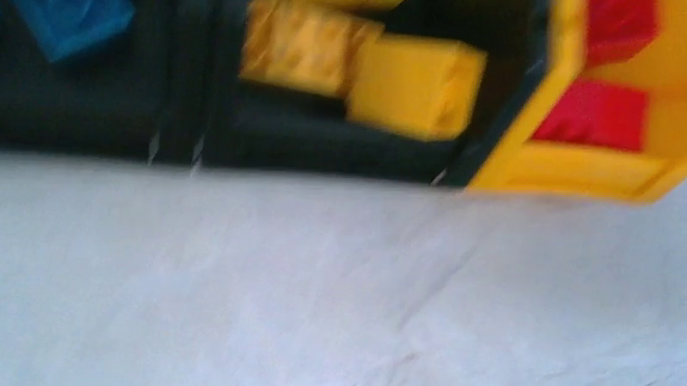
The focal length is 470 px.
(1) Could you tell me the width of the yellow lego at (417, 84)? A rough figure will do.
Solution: Roughly 0.05 meters
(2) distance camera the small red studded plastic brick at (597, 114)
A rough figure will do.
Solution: Roughly 0.23 meters
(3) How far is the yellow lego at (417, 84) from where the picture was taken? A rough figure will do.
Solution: Roughly 0.18 meters
